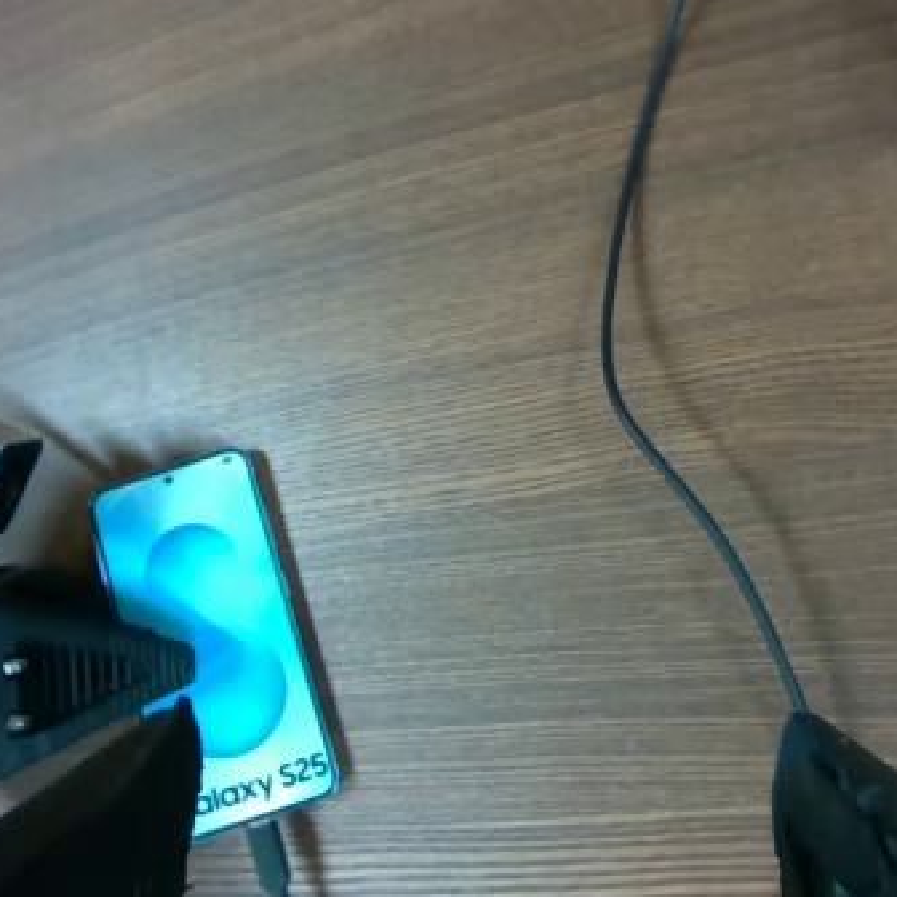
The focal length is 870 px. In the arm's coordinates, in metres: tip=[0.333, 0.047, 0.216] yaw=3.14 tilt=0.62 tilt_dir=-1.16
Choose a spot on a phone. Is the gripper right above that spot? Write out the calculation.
Phone: pixel (188, 556)
Going straight down, the gripper lands at: (662, 615)
Error right in the image ≈ -0.189 m
Error up in the image ≈ 0.019 m
Image right, in the arm's axes = (cos(yaw), sin(yaw)) = (cos(3.14), sin(3.14)) = (-1.000, 0.002)
Image up, in the arm's axes = (-sin(yaw), cos(yaw)) = (-0.002, -1.000)
Move = error right · image right + error up · image up = -0.189 · (-1.000, 0.002) + 0.019 · (-0.002, -1.000) = (0.189, -0.019) m
New position = tip + move = (0.333, 0.047) + (0.189, -0.019) = (0.522, 0.028) m
Distance to move = √(0.189² + (-0.019)²) = 0.190 m
Lined up (within 0.02 m)? 0.190 ≥ 0.02, so no
